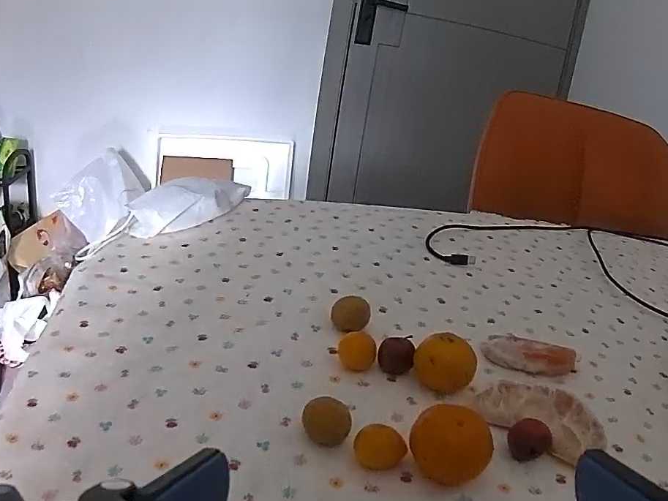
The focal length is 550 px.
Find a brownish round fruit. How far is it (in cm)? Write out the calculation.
Pixel: (327, 420)
Edge pixels: (326, 396), (326, 447)
Apparent span = 447 - 396 = 51 px
Real span ≈ 2.8 cm
Depth = focal length * real span / apparent span = 550 * 2.8 / 51 = 30.2 cm
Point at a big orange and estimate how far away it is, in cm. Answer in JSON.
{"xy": [451, 444], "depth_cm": 26.8}
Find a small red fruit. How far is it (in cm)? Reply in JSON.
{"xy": [529, 438], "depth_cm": 30.0}
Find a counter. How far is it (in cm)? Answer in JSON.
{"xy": [176, 333], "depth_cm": 35.4}
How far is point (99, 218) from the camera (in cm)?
145.9
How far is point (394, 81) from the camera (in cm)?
170.8
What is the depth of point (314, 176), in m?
1.821
